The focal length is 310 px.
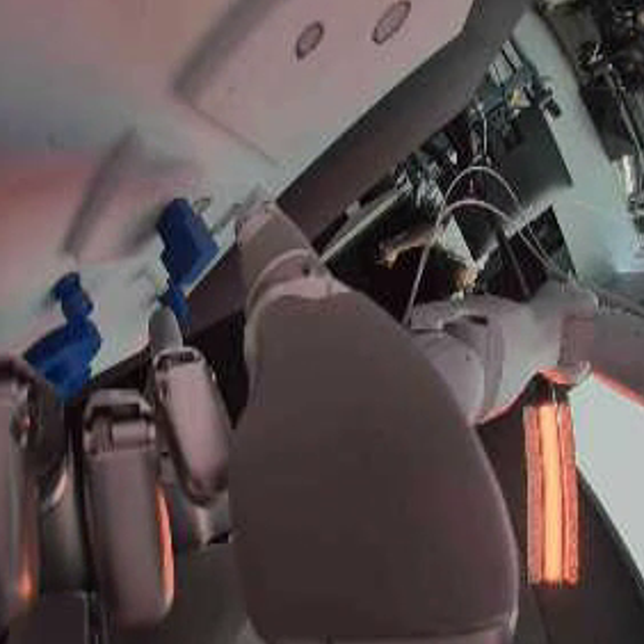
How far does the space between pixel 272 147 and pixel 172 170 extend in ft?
0.211

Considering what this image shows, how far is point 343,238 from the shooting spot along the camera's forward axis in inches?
65.10

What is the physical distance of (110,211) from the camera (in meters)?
0.095

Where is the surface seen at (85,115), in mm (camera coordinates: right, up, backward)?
(-59, 46, -59)

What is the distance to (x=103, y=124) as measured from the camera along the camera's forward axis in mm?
67

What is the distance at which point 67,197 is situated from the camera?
0.243 feet

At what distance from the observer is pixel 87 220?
0.089 metres

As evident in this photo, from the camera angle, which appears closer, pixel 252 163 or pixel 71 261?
pixel 71 261

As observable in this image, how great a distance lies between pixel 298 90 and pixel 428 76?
17.5cm

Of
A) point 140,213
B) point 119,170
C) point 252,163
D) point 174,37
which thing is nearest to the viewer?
point 174,37

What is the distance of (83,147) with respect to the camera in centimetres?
6.6

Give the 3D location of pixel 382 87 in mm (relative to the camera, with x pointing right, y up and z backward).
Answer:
(45, 126, -191)

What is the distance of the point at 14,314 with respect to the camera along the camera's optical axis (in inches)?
3.35

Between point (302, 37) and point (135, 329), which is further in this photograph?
point (135, 329)

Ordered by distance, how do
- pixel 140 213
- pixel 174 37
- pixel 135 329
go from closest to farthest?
pixel 174 37 < pixel 140 213 < pixel 135 329

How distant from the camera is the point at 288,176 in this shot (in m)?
0.217

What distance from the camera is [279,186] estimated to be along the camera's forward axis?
0.219m

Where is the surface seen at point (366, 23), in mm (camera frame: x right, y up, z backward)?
(23, 100, -111)

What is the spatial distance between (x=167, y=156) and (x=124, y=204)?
0.022 metres

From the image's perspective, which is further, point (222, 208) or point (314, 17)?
point (222, 208)

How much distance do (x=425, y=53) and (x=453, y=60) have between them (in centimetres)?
8.2

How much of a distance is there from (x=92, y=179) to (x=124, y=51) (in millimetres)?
39

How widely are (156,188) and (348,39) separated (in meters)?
0.095
